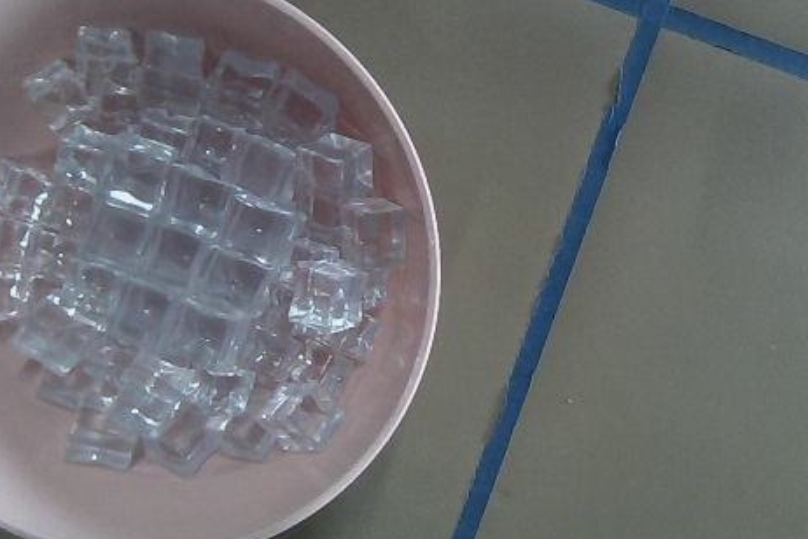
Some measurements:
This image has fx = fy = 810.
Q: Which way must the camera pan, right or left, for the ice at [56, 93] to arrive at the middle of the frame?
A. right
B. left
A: B
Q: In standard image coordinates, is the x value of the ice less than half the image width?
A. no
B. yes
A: B
